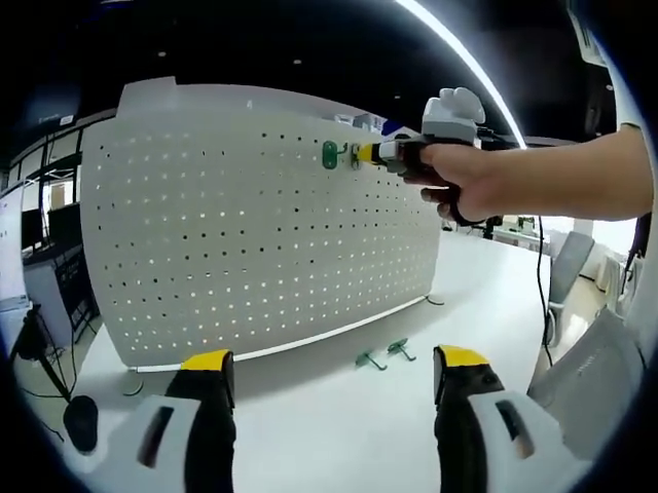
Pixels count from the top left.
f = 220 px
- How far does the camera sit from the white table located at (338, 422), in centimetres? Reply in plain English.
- The white table located at (338, 422) is at a depth of 20.6 cm.
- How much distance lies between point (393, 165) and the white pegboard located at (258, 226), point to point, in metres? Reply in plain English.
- The distance separating point (393, 165) and the white pegboard located at (258, 226) is roughly 0.193 m.
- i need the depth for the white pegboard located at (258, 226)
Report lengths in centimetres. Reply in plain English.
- In camera coordinates, the white pegboard located at (258, 226) has a depth of 27.6 cm.
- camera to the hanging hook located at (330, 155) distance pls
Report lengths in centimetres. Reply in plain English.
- The camera sees the hanging hook located at (330, 155) at a depth of 30.5 cm.
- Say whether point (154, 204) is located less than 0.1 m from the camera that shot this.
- No
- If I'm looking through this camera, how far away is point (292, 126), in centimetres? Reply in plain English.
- The distance from the camera to point (292, 126) is 26.3 cm.
